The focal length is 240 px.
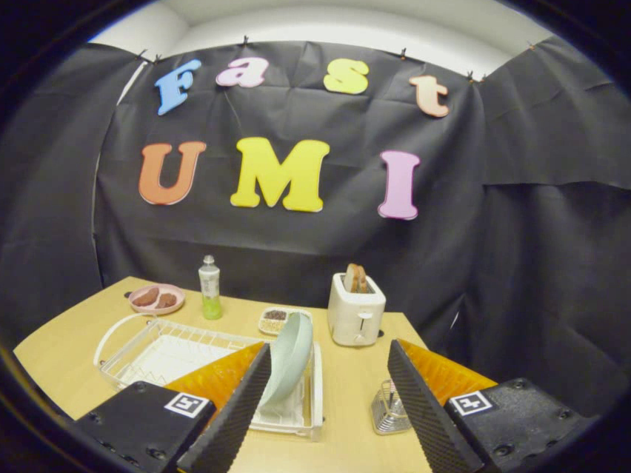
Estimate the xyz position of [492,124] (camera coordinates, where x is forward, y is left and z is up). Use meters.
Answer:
(0.760, -0.808, 0.634)

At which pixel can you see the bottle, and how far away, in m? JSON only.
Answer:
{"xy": [210, 286], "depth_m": 0.634}

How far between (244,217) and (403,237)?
2.046 feet

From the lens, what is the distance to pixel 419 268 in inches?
36.55

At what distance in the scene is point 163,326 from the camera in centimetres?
47.7

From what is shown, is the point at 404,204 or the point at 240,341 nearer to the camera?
the point at 240,341

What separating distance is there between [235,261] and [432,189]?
0.859 meters

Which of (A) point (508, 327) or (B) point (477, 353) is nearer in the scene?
(A) point (508, 327)

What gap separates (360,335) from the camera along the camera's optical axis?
22.35 inches

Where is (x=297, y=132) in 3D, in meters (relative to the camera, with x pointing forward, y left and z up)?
(0.837, 0.075, 0.459)

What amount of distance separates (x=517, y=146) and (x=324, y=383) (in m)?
1.120

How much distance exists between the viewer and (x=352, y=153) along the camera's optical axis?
86.3 centimetres

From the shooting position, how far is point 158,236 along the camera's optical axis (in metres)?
0.838

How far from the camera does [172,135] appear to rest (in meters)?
0.787

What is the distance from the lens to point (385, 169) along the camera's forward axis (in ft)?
2.874

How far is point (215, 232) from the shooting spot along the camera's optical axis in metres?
0.864

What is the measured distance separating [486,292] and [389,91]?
107.3cm
